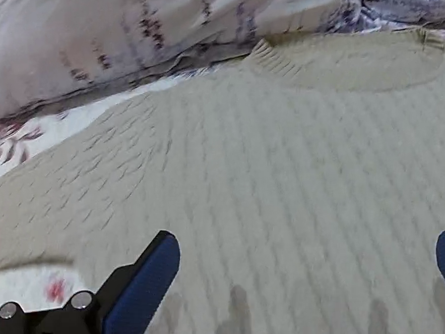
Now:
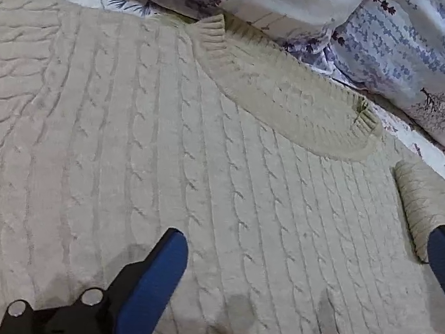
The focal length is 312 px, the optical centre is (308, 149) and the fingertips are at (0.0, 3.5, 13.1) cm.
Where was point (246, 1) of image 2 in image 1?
[271, 19]
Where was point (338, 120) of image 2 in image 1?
[404, 58]
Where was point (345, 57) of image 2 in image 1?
[389, 8]
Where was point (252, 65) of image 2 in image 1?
[306, 57]
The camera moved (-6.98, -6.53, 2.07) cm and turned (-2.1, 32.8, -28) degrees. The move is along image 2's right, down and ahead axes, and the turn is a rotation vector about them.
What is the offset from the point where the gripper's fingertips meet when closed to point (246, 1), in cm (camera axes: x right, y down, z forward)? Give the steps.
Match in image 1: (271, 19)
Lens distortion: too large to triangulate
Depth ~ 21.7 cm
Right of the camera ~ -4.8 cm
Down from the camera ~ -11.3 cm
Offset = (right, down, depth) - fingertips = (-4.8, -11.3, 21.7) - (0.0, 3.5, 13.1) = (-4.8, -14.8, 8.6) cm
Would closing now pinch that exact spot? no
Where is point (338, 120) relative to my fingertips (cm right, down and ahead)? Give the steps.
Match in image 1: (404, 58)
Lens distortion: too large to triangulate
Depth ~ 30.7 cm
Right of the camera = (x - centre x) * depth / focal length = (338 - 308) * 30.7 / 312 = 3.0 cm
Down from the camera = (y - centre y) * depth / focal length = (120 - 149) * 30.7 / 312 = -2.9 cm
Offset = (right, down, depth) - fingertips = (3.0, -2.9, 30.7) - (0.0, 3.5, 13.1) = (3.0, -6.4, 17.6) cm
Would closing now pinch that exact spot? no
